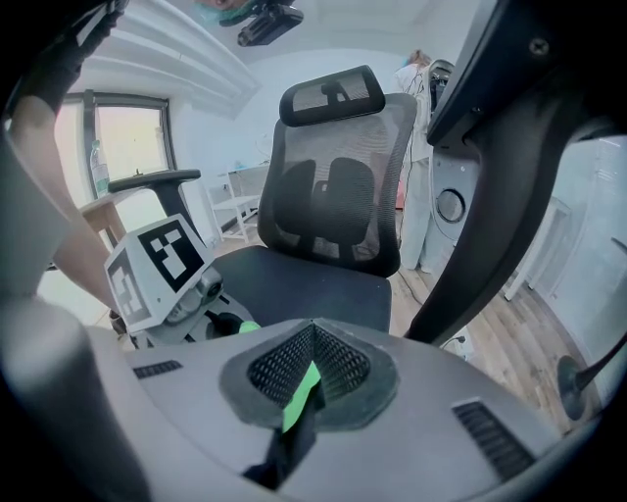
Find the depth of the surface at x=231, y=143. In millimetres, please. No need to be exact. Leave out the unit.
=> 1907
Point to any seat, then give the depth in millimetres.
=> x=313, y=285, 335 mm
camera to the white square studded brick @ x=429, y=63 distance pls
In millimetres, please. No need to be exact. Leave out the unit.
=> not in this picture
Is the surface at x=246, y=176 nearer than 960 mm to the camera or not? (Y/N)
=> N
